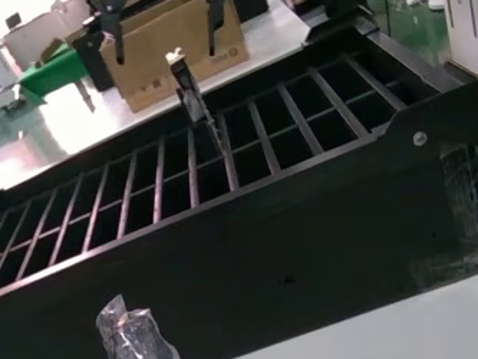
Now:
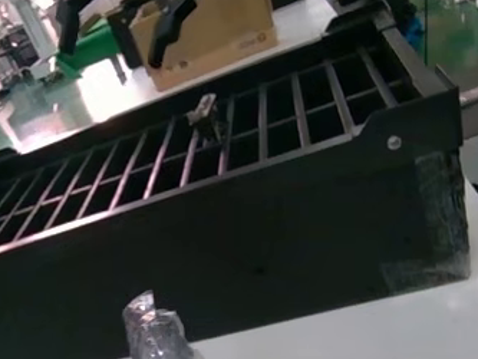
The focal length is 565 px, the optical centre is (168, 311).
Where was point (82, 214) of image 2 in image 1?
[88, 244]
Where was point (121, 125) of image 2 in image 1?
[108, 150]
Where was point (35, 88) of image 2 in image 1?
out of view
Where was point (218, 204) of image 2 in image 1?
[238, 222]
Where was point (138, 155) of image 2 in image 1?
[134, 178]
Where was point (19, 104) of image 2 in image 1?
out of view
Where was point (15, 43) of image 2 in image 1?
out of view
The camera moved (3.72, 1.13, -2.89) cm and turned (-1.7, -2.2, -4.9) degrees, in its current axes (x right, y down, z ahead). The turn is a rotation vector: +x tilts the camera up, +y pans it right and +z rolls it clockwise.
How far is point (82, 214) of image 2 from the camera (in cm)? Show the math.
Same point in image 1: (88, 244)
Lens distortion: small
Corrected for the turn = (88, 244) rotated by (1.7, 2.2, 4.9) degrees = (116, 222)
Disparity in x = 116 − 82 = 34 px
Pixels from centre = 116 − 168 = -52 px
Depth = (focal length × move right − pixels from centre × move ahead) / disparity = (565 × 3.72 − (-52) × (-2.89)) / 34 = (2101.8 − 150.28) / 34 = 1951.52 / 34 = 57.4 cm
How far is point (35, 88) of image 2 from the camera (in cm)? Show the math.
Same point in image 1: out of view, so can't triangulate
Depth ≈ 680.1 cm
